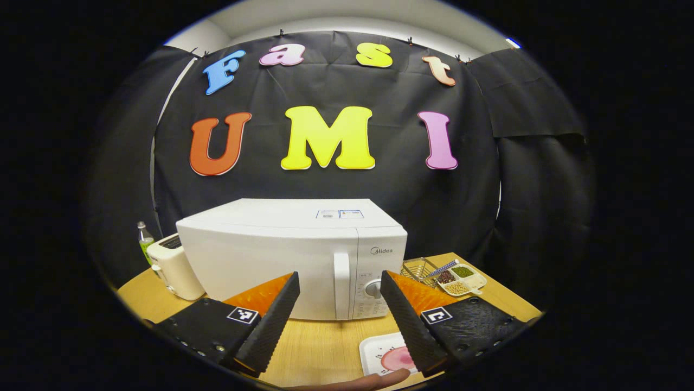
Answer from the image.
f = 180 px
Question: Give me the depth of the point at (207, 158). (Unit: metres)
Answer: The camera is 0.517 metres from the point at (207, 158).

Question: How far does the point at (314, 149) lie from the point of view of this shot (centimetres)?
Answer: I'd say 55.6 centimetres.

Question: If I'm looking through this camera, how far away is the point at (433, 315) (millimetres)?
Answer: 65 millimetres from the camera.

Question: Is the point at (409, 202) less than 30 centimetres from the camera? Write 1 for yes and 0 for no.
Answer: 0

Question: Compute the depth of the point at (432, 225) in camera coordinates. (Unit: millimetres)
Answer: The depth is 624 millimetres.

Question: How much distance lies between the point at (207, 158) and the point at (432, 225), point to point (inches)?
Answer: Roughly 37.8 inches in a straight line.

